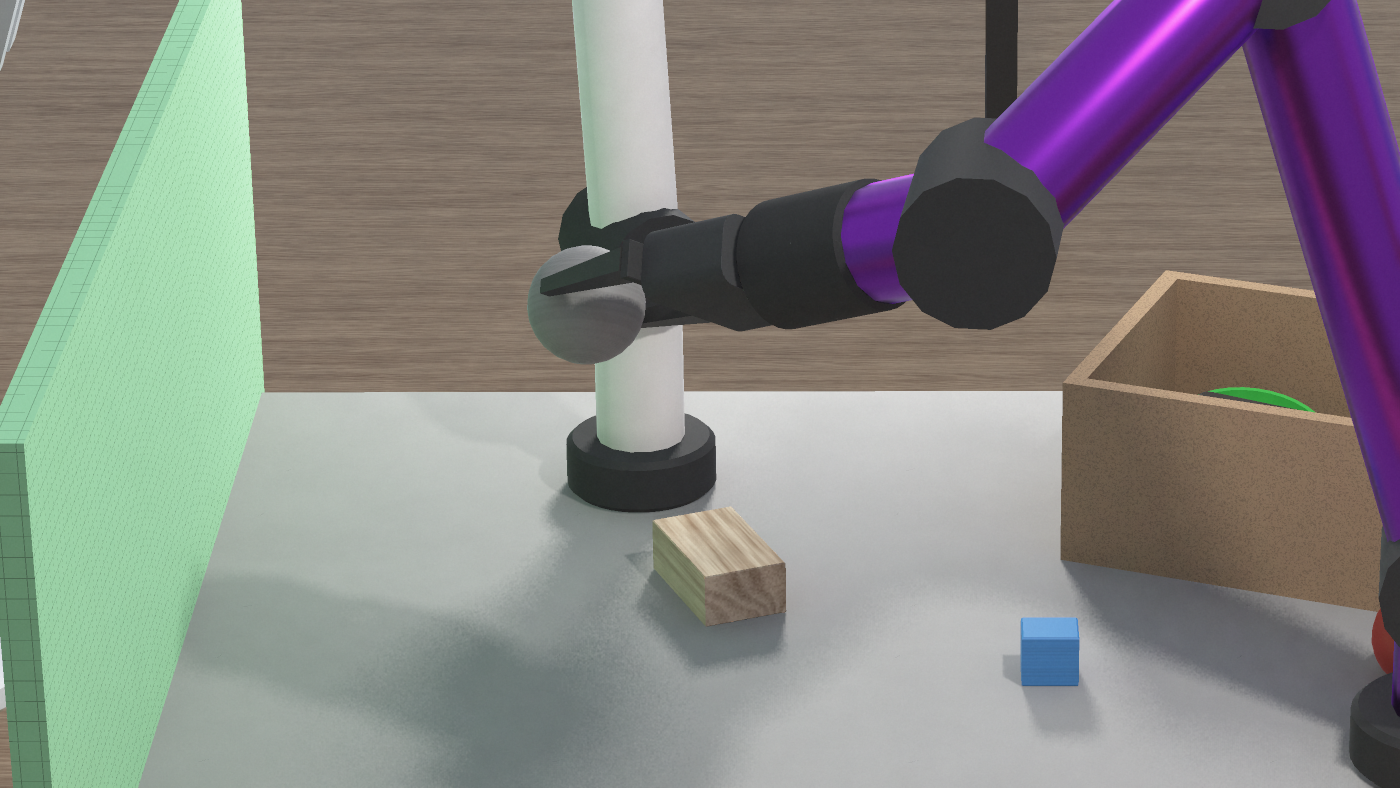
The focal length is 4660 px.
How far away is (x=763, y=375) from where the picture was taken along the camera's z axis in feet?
17.938

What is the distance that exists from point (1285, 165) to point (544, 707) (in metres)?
0.557

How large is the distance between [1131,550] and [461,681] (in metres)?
0.431

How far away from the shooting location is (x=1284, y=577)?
9.340 ft

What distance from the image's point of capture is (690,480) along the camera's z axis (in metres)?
2.982

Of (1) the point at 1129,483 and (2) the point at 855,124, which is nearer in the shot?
(1) the point at 1129,483

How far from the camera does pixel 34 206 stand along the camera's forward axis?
6026 millimetres

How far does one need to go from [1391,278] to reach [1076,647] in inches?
13.52

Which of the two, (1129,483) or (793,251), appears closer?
(793,251)

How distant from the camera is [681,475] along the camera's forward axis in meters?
2.976

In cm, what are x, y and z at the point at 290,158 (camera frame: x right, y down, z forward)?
(-54.3, -31.2, 617.4)

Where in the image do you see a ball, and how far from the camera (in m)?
(585, 313), 2.589 m

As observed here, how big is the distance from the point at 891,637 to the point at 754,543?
0.109 m

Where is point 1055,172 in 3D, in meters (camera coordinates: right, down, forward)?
(0.183, -0.114, 2.400)

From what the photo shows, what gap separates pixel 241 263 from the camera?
3.076 metres

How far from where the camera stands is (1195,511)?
9.366 ft

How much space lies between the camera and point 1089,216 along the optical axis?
592.5 centimetres

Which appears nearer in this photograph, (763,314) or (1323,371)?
(763,314)
